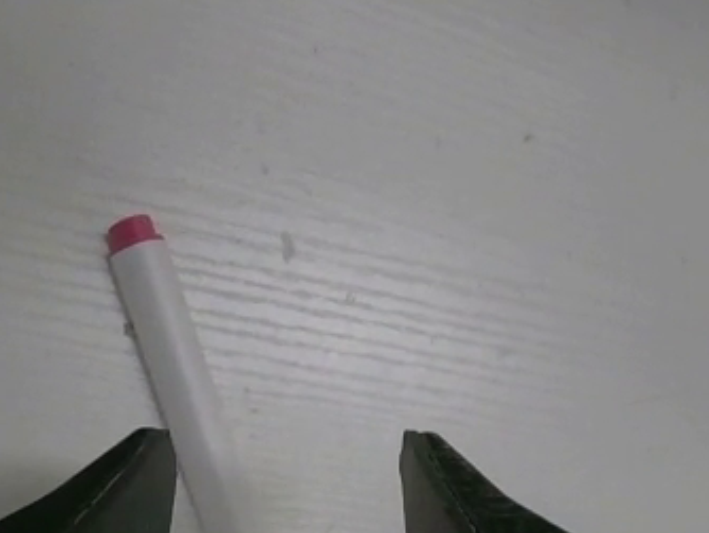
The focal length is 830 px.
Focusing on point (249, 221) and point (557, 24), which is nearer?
point (249, 221)

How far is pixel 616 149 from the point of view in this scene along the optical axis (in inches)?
9.85

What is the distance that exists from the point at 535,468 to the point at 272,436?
75 mm

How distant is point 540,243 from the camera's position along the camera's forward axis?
0.774ft

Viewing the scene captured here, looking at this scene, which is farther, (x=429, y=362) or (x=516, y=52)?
(x=516, y=52)

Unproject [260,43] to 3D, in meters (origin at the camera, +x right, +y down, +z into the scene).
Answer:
(-0.024, -0.056, 0.217)

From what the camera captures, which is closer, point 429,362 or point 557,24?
point 429,362

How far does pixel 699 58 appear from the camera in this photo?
0.875ft

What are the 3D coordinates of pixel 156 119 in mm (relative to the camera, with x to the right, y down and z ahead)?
(-48, -35, 204)

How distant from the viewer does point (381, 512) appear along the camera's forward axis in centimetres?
20.7

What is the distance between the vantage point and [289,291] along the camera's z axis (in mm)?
208

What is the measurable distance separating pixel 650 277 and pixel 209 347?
132 mm

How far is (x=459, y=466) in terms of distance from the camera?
4.74 inches

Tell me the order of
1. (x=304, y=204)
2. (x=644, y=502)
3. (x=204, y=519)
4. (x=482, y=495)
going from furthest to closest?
(x=644, y=502) > (x=304, y=204) > (x=204, y=519) > (x=482, y=495)

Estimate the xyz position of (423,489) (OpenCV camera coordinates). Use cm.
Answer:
(1.0, 3.2, 11.8)

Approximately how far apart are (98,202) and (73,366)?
3.9cm

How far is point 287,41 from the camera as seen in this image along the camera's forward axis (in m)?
0.219

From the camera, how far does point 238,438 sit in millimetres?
198

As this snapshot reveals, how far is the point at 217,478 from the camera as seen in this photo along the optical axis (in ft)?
0.632

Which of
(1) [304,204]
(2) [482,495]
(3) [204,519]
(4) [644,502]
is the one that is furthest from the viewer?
(4) [644,502]

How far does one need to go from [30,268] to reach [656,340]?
17.3 cm

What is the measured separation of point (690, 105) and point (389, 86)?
0.099 metres

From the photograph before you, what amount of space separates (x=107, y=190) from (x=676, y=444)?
0.173 meters
